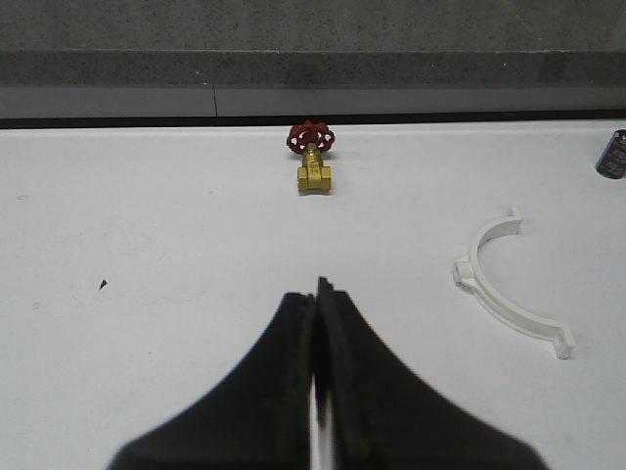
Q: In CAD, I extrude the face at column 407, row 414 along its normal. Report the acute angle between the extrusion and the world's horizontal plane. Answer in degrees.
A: about 50°
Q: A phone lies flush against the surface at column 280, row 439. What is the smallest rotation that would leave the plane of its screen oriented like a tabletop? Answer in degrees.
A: about 43°
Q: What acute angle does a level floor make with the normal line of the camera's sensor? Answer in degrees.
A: about 47°
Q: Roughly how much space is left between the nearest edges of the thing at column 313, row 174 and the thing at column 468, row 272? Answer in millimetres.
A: about 144 mm
